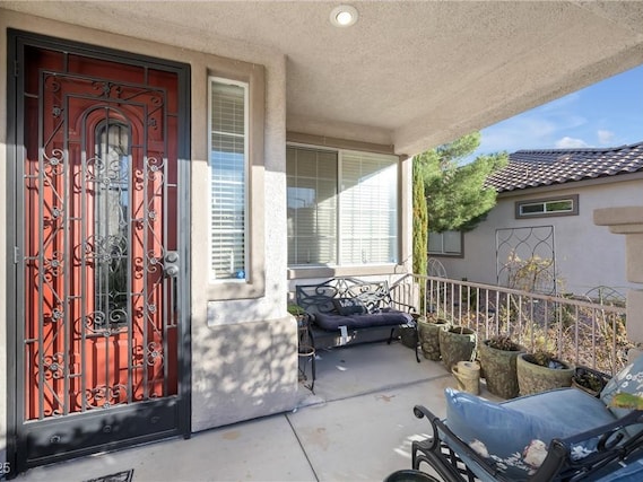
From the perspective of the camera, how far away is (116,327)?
209 cm

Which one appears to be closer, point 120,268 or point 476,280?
point 120,268

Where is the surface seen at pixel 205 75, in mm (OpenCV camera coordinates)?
(-867, -1230, 2223)

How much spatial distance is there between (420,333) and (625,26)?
3.11m

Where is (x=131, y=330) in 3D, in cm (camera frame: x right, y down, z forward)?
(-134, 63, 209)

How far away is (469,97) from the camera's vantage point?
325 cm

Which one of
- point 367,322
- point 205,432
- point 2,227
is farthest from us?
point 367,322

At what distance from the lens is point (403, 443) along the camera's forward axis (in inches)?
84.9

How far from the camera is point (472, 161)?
7027 millimetres

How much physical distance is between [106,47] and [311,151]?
2.55 metres

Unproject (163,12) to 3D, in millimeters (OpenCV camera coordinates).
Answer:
(-1062, -1526, 1994)

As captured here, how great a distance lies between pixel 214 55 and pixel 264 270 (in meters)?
1.67

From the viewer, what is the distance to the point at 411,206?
190 inches

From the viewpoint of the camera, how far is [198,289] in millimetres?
2180

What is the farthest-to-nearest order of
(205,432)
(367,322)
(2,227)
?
1. (367,322)
2. (205,432)
3. (2,227)

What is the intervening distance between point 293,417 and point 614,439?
191 centimetres

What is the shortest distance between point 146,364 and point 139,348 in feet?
0.41

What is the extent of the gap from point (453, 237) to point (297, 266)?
6405 mm

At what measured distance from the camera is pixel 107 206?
6.78 feet

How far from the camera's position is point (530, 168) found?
28.2 ft

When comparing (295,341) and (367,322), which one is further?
(367,322)

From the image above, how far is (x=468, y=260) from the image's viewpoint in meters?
8.42

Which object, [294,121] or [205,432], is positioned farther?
[294,121]
